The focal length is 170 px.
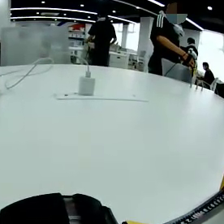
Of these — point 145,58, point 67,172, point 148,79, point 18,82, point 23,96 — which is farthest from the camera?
point 145,58

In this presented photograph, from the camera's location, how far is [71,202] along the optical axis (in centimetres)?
7.4

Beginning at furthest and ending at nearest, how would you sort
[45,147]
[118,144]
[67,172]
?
[118,144] → [45,147] → [67,172]

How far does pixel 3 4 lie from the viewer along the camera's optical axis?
3.346m

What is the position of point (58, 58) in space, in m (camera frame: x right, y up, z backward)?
(-0.333, 0.363, -1.069)

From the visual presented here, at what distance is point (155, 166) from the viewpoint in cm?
26.4

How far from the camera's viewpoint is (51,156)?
9.11 inches

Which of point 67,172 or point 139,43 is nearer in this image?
point 67,172

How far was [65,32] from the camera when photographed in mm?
1072

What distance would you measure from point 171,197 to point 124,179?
7.4cm

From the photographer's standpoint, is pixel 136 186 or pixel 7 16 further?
pixel 7 16

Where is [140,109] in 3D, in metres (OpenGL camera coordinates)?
(0.083, 0.008, -0.492)

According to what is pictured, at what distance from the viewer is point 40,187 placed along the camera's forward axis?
17.4 centimetres

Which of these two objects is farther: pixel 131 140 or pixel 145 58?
pixel 145 58

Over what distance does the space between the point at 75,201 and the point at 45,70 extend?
2.732 feet

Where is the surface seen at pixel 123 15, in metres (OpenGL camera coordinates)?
(0.738, 3.821, -6.128)

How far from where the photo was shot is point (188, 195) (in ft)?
0.719

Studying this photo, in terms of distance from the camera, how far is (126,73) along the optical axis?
1.077 metres

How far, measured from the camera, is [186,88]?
1.169 m

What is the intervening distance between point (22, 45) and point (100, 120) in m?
0.904

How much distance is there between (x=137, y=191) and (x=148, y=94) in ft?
1.698

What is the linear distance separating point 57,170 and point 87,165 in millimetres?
43

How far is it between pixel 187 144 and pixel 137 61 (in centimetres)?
594.4
